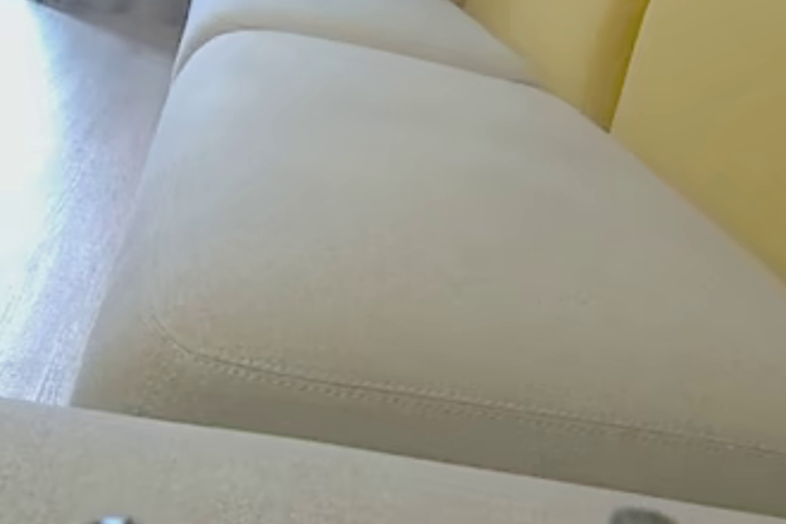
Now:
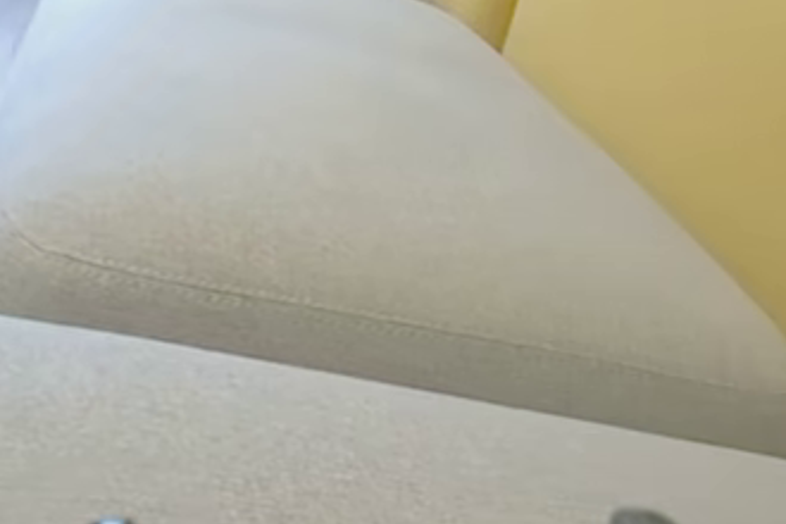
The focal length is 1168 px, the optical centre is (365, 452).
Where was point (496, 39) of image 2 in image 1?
[605, 122]
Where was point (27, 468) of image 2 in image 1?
out of view
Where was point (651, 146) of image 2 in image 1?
[769, 224]
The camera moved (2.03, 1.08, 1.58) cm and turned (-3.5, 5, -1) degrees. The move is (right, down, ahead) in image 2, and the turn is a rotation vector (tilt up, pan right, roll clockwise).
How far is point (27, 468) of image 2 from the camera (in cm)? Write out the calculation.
Match in image 1: out of view, so can't triangulate
Depth ≈ 35.0 cm
